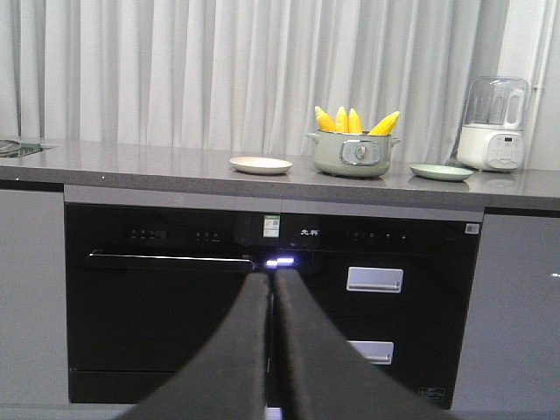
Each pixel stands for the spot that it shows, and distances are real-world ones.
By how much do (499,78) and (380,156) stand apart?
2.354 feet

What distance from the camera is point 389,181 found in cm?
130.2

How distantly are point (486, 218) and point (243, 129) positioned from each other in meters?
0.937

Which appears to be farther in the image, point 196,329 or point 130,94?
point 130,94

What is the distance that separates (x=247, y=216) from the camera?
1.192 m

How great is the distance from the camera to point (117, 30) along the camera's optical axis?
1.645 metres

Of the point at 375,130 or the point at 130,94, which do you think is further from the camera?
the point at 130,94

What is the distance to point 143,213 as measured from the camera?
1164 millimetres

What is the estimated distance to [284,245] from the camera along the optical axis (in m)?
1.218

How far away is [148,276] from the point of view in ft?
3.904

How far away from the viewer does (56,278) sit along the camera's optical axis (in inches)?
46.15

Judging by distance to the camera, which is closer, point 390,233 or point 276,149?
point 390,233

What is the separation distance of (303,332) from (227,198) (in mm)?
1096

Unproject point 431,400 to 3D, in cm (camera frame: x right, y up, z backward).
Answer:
(49.9, -64.7, -136.7)

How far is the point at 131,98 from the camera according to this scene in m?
1.699

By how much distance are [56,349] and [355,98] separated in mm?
1363

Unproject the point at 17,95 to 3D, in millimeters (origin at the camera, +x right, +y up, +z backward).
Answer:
(-983, 376, -1696)
